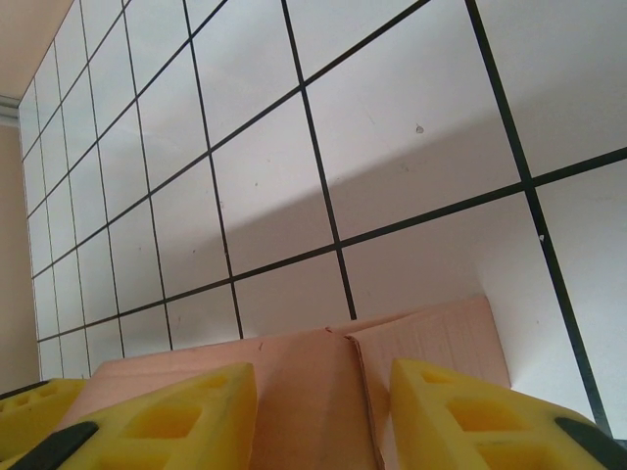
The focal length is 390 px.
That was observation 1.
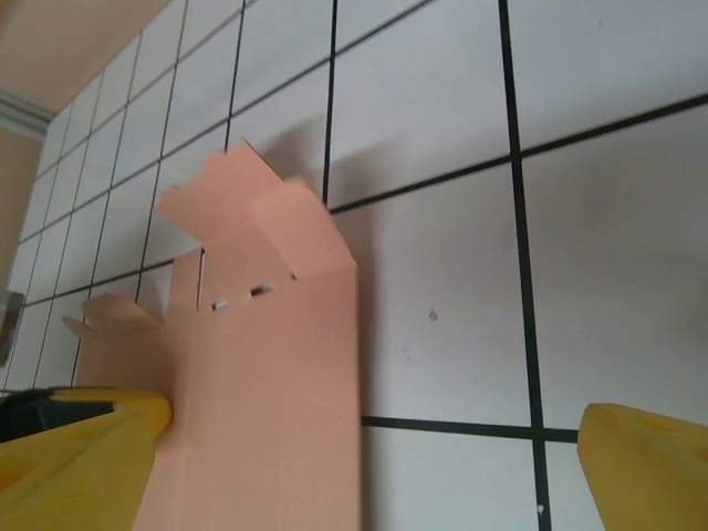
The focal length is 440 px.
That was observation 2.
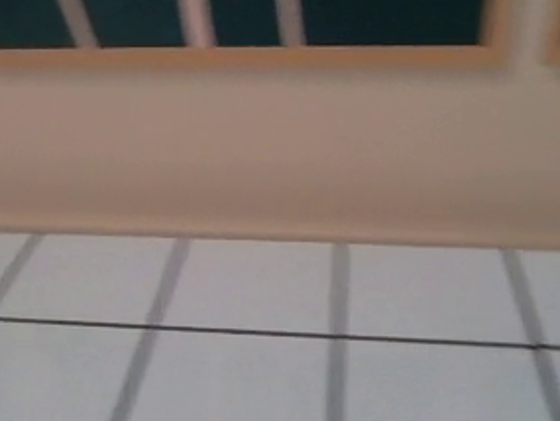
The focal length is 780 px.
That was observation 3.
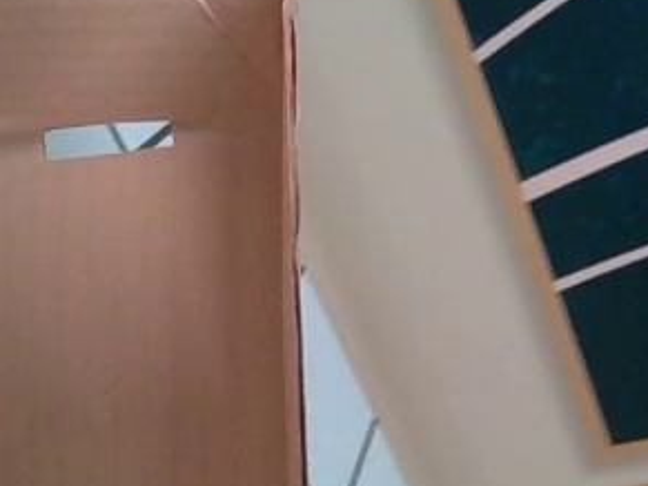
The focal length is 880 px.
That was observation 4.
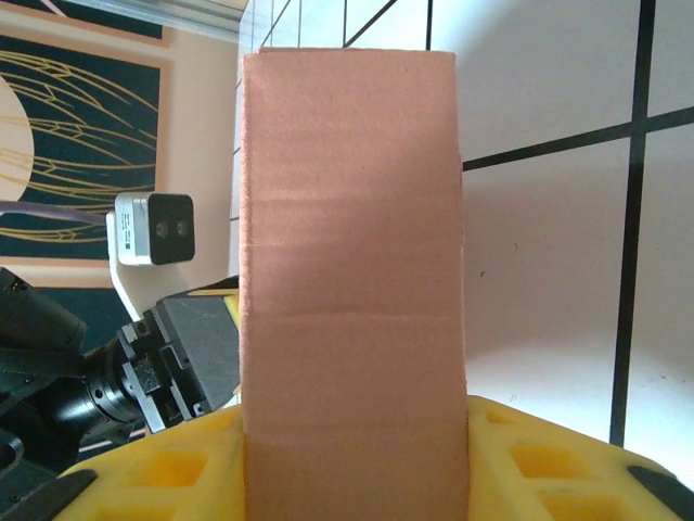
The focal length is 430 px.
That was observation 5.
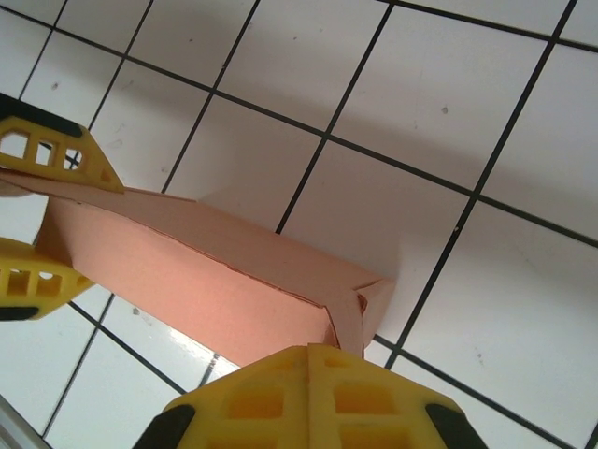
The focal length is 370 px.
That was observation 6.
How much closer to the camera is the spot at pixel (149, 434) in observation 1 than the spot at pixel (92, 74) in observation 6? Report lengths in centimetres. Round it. 25 cm
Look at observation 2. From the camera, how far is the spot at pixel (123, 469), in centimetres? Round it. 8 cm
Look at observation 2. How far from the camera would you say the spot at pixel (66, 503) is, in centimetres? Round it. 7 cm
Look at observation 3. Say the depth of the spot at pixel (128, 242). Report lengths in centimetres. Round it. 50 cm
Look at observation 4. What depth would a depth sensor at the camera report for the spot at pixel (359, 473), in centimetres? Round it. 46 cm
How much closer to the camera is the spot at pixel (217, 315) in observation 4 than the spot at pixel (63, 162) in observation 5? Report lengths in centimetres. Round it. 51 cm
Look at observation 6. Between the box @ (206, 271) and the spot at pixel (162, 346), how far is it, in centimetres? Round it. 16 cm
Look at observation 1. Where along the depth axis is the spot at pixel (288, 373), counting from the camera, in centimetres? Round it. 10 cm
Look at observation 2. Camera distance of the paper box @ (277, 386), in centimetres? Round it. 22 cm
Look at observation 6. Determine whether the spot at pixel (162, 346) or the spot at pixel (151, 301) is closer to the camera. the spot at pixel (151, 301)
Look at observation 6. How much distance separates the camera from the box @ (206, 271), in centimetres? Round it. 13 cm
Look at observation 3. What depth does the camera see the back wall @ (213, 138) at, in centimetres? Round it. 51 cm
